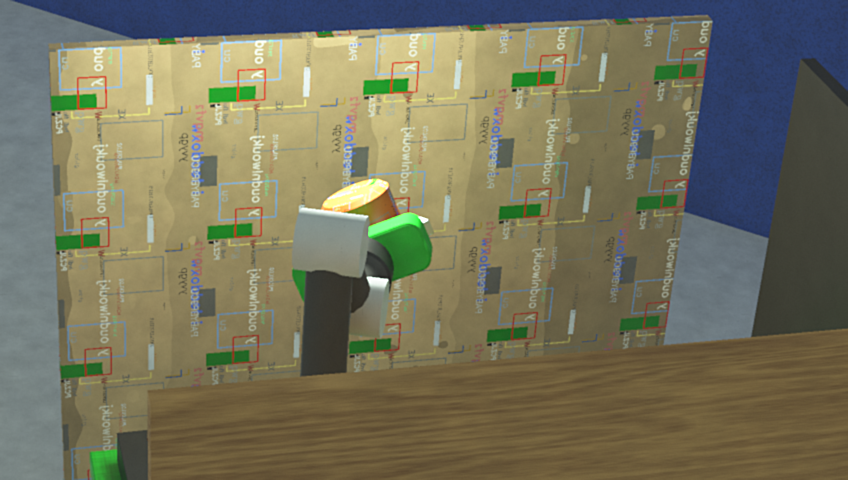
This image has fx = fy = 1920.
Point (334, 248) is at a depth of 1.9 metres.
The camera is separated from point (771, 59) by 4.4 metres.
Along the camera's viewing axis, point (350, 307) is 1.9 metres out.
